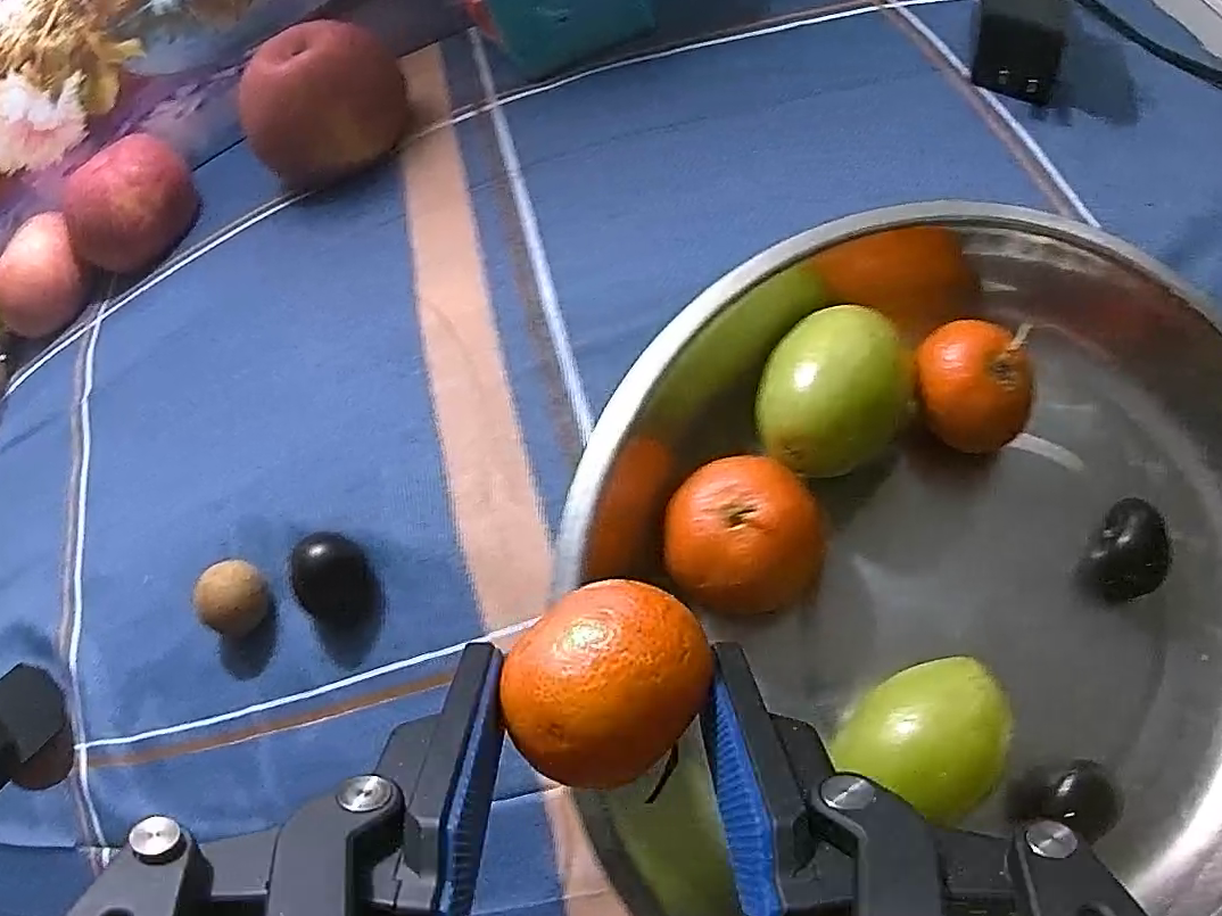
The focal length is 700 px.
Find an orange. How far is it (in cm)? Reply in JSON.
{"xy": [601, 685], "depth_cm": 9.8}
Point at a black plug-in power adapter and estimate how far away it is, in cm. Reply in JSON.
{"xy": [1018, 23], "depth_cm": 18.9}
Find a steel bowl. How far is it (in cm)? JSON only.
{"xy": [1182, 428], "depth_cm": 15.9}
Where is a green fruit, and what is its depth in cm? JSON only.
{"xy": [930, 732], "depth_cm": 13.0}
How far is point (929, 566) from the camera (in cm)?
17.5
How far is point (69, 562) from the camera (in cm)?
25.0
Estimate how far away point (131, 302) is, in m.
0.297
